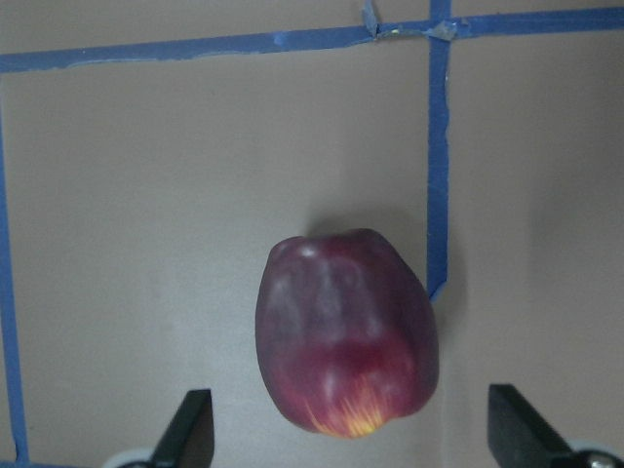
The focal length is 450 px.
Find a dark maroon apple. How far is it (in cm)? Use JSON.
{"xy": [347, 336], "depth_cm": 17.6}
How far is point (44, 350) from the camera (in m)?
0.264
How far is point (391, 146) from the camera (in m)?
0.223
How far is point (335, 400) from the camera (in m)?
0.173
